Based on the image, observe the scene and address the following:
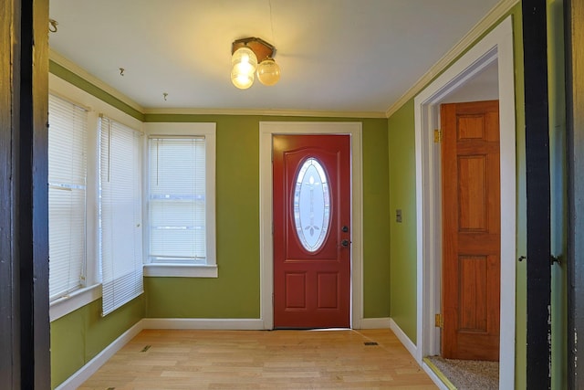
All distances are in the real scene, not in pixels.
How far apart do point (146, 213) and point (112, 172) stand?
0.61 metres

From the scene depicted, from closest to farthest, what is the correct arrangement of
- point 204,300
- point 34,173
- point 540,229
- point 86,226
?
point 34,173 < point 540,229 < point 86,226 < point 204,300

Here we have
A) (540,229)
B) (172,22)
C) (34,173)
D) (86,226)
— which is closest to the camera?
(34,173)

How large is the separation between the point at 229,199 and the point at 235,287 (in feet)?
3.06

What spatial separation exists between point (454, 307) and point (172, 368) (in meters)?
2.32

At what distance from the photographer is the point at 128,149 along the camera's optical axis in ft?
8.54

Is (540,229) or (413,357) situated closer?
(540,229)

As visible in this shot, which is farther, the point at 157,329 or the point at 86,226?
the point at 157,329

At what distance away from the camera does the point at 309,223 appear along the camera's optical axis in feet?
9.73

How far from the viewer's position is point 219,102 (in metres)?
2.70

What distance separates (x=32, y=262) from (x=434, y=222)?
2306 mm

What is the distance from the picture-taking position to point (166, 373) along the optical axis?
7.06 feet

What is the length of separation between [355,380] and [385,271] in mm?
1170

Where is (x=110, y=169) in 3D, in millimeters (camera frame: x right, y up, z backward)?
(-1564, 221, -2355)

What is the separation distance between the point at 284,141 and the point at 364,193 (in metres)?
1.03

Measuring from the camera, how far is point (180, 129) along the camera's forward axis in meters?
2.86

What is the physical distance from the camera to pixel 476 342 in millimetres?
2156

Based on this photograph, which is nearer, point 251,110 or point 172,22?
point 172,22

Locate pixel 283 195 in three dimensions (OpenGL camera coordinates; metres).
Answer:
(-0.09, -0.01, -2.95)

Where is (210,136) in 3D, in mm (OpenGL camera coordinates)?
(-861, 616, -2877)

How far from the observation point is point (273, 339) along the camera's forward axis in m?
2.68

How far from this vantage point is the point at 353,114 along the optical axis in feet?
9.63

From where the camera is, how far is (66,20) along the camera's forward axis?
147cm
